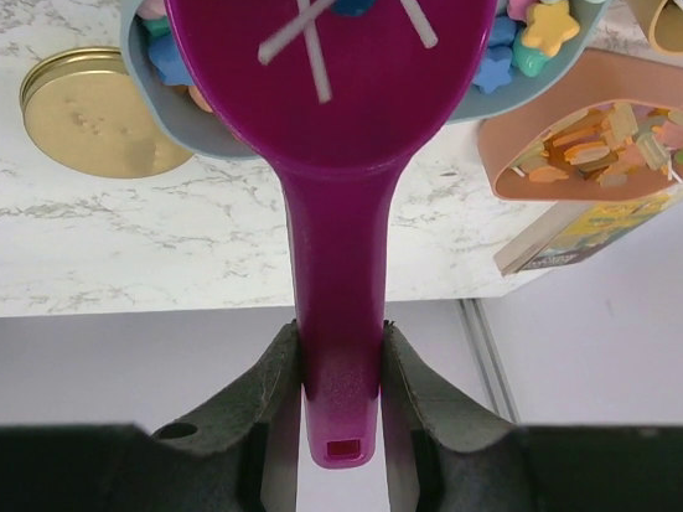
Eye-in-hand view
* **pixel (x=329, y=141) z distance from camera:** 4 in.
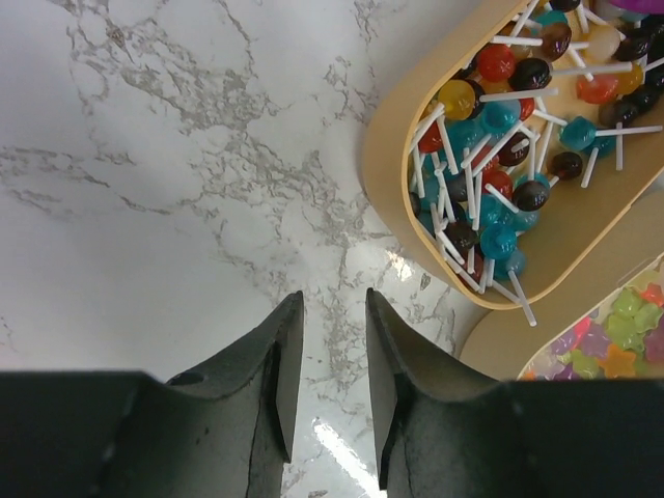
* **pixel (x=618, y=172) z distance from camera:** 7 in.
